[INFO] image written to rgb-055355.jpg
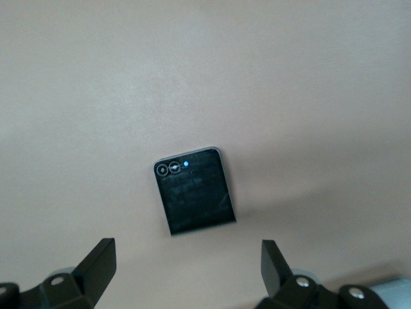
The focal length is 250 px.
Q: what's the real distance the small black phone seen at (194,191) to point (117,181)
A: approx. 3.5 inches
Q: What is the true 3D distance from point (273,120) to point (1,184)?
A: approx. 12.5 inches
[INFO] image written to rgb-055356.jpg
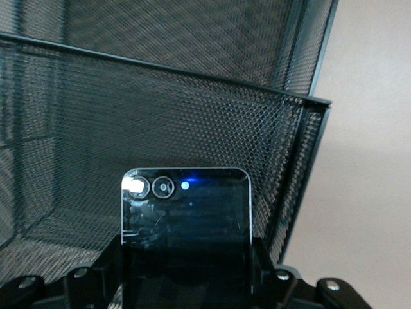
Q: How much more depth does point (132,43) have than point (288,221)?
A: approx. 3.7 inches
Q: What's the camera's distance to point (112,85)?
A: approx. 11.0 inches
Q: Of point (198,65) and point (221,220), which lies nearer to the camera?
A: point (221,220)
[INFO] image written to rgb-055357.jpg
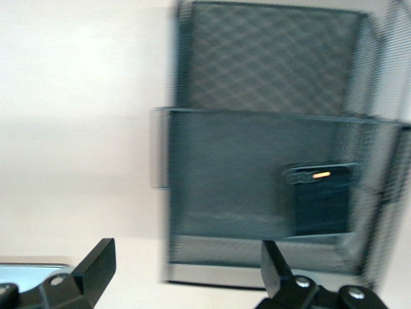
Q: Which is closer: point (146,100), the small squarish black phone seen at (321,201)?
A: the small squarish black phone seen at (321,201)
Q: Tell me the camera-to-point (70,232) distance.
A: approx. 17.6 inches
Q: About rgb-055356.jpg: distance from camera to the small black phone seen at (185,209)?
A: approx. 5.5 inches
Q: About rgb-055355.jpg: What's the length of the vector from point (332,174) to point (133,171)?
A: approx. 8.5 inches
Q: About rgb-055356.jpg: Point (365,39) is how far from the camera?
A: approx. 10.7 inches
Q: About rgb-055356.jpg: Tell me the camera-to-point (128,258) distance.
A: approx. 5.4 inches
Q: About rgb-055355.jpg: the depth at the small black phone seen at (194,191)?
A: approx. 10.6 inches
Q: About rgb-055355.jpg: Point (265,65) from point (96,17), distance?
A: approx. 7.3 inches
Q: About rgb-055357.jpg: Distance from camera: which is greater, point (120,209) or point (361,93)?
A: point (120,209)
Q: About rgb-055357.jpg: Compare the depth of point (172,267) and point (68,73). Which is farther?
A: point (68,73)
